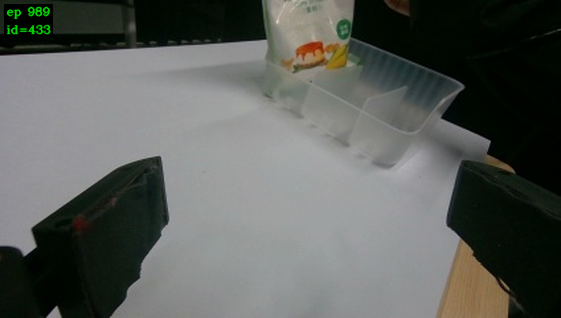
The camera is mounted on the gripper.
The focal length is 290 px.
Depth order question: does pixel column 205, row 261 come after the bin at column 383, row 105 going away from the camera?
No.
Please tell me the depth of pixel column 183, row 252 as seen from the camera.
About 187 millimetres.
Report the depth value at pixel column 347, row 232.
About 235 millimetres.
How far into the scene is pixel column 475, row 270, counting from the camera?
About 247 millimetres.
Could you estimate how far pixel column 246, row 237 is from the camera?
About 208 millimetres.
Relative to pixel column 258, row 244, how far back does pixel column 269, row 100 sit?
About 201 millimetres.
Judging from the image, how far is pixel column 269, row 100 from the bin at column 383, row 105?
About 153 millimetres.
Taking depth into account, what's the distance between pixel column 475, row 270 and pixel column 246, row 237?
About 202 millimetres.
